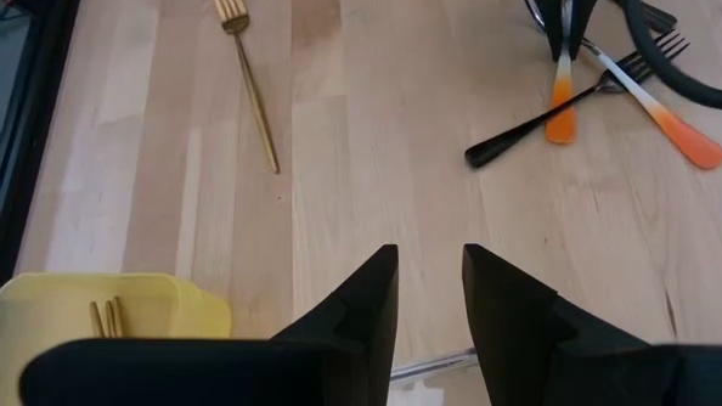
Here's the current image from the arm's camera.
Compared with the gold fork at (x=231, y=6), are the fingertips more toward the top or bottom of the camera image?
Bottom.
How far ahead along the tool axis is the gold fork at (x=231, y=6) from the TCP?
About 32.1 centimetres.
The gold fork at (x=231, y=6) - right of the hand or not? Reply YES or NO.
NO
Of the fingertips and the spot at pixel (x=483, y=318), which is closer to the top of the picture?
The fingertips.
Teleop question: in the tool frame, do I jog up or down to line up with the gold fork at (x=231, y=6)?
Up.
